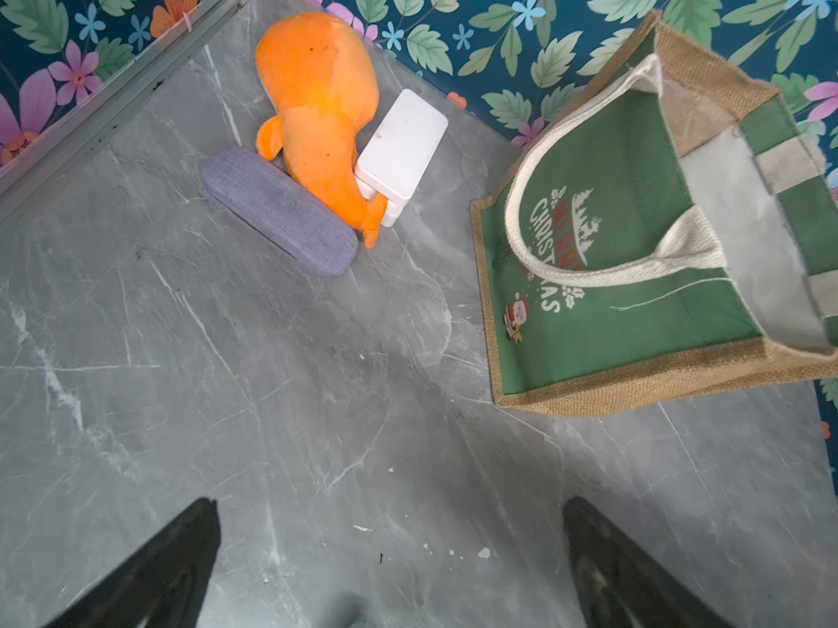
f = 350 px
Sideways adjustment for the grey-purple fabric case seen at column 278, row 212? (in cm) left 11.1 centimetres
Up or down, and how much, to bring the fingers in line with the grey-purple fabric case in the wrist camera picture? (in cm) up 2.0 centimetres
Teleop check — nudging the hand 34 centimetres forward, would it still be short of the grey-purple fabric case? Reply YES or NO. NO
